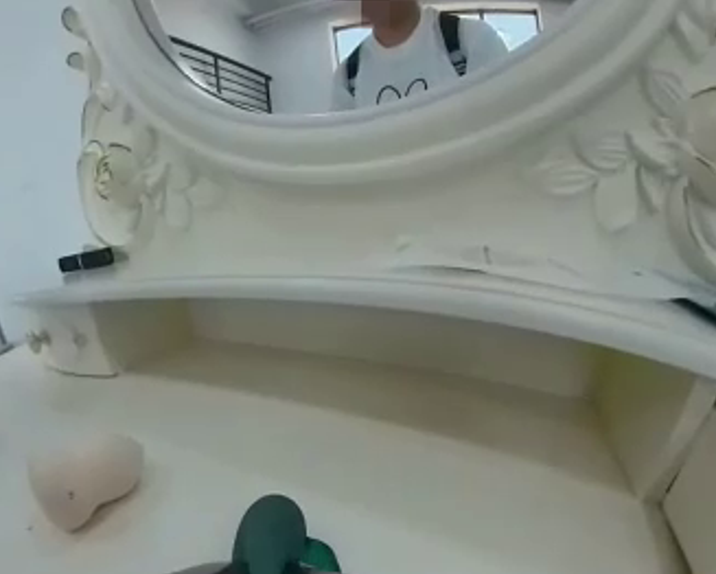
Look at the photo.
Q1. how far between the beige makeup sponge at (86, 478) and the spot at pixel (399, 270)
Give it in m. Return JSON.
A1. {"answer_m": 0.171}

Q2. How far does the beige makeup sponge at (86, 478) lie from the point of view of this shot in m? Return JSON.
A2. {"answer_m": 0.093}

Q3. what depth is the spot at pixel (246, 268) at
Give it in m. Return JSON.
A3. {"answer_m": 0.290}

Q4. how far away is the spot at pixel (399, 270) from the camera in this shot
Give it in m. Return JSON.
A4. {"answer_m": 0.156}

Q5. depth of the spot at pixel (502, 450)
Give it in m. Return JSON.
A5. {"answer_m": 0.169}

